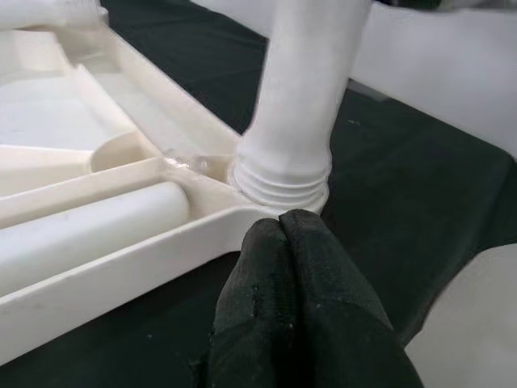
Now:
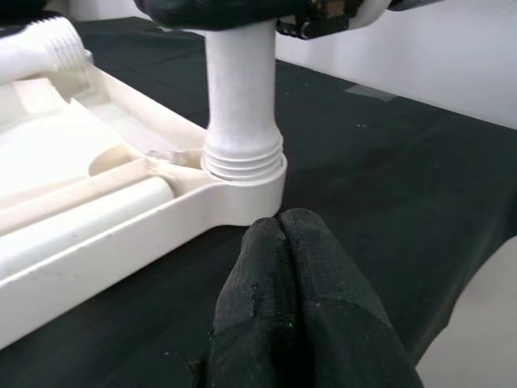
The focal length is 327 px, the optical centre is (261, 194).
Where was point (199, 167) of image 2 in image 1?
[225, 180]
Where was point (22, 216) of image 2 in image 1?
[3, 212]
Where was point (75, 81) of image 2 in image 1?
[83, 40]
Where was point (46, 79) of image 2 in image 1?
[51, 33]
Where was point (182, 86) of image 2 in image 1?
[202, 67]
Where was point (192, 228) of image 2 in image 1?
[208, 253]
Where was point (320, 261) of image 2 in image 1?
on the gripper
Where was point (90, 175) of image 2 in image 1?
[93, 168]
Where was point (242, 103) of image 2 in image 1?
[297, 120]
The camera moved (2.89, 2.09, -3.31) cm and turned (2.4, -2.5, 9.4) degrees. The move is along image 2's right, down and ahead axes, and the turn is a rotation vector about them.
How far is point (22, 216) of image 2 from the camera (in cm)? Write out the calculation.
Same point in image 1: (3, 212)
Lens distortion: small
Corrected for the turn = (3, 212) rotated by (-2.4, 2.5, -9.4) degrees = (31, 265)
Disparity in y = 265 - 216 = 49 px
Pixels from centre = 265 - 194 = 71 px
Depth = (focal length * move down - pixels from centre * move ahead) / disparity = (327 * 2.09 - 71 * (-3.31)) / 49 = (683.43 - (-235.01)) / 49 = 918.44 / 49 = 18.7 cm
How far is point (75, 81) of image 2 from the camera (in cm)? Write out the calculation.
Same point in image 1: (83, 40)
Lens distortion: small
Corrected for the turn = (83, 40) rotated by (-2.4, 2.5, -9.4) degrees = (83, 88)
Disparity in x = 83 - 75 = 8 px, too small to triangulate
Depth ≈ 38.9 cm
